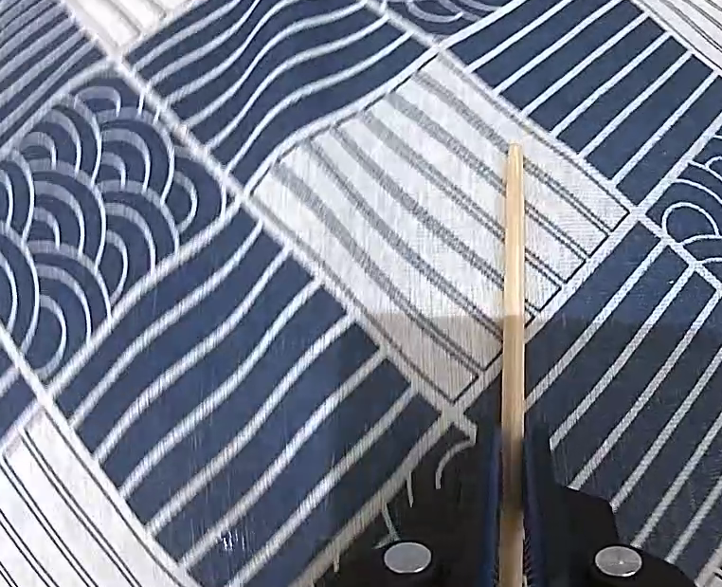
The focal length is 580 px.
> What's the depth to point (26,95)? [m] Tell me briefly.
Roughly 0.160 m.
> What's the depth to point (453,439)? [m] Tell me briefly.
Roughly 0.125 m.
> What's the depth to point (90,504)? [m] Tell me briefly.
Roughly 0.122 m.
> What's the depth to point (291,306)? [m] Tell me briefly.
Roughly 0.136 m.
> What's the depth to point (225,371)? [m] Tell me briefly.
Roughly 0.132 m.
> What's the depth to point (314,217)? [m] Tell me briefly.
Roughly 0.143 m.
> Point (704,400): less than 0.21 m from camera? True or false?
True
